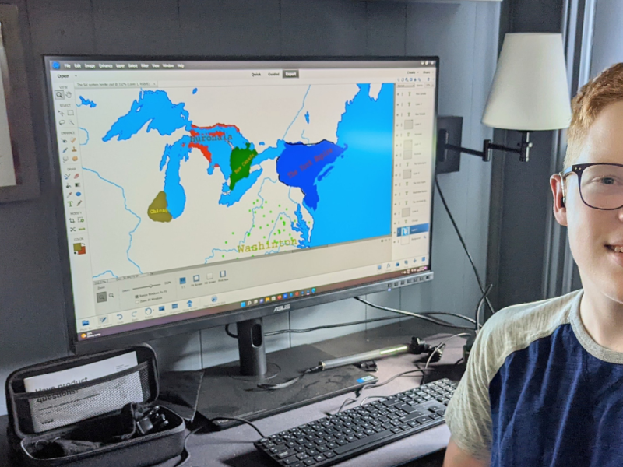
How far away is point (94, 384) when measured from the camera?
105 cm

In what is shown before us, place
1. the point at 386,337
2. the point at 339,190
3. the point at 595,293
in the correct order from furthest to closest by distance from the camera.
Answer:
1. the point at 386,337
2. the point at 339,190
3. the point at 595,293

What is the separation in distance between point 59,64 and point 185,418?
62 cm

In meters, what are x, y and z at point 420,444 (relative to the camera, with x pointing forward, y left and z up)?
(1.08, -0.18, -0.35)

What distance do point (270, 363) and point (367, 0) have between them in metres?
0.80

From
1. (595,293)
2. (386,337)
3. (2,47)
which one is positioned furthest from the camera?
(386,337)

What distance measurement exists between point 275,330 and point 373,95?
0.55 m

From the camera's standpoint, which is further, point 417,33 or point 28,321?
point 417,33

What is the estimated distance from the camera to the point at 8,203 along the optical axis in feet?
3.69

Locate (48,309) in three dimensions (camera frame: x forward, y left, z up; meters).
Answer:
(1.20, 0.49, -0.14)

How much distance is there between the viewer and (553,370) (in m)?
0.89

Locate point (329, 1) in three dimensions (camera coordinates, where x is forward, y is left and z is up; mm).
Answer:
(1369, -38, 487)

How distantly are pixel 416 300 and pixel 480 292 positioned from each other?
23 centimetres

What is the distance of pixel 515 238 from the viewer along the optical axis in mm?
1703

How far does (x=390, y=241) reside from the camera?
4.52 feet

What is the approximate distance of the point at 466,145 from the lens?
164 cm

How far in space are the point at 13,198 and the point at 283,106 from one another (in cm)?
50

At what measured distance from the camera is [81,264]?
1.07 metres

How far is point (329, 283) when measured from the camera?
132 cm

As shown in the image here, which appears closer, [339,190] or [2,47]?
[2,47]

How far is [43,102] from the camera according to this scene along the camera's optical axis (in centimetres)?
111

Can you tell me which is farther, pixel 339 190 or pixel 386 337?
pixel 386 337

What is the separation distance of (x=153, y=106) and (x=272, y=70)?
0.23 m
